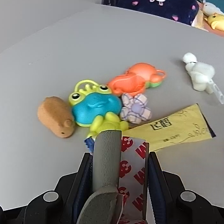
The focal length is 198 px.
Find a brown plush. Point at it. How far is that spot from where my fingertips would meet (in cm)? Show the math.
Where the fingertips would meet: at (120, 167), depth ≈ 13.1 cm
Brown plush: at (55, 121), depth ≈ 18.0 cm
Forward = object depth − fingertip depth = 18.0 − 13.1 = 4.9 cm
Right of the fingertips ≈ -6.2 cm
Down from the fingertips ≈ -2.9 cm
Total distance = √(forward² + right² + down²) = √(4.9² + (-6.2)² + (-2.9)²) = 8.4 cm
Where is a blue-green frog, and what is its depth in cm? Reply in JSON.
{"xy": [95, 106], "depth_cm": 19.8}
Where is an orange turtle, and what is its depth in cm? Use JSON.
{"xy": [136, 78], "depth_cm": 24.6}
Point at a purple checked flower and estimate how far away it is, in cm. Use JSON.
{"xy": [136, 111], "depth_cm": 22.3}
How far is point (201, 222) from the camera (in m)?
0.060
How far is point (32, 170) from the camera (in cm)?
17.1
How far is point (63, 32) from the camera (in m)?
0.384
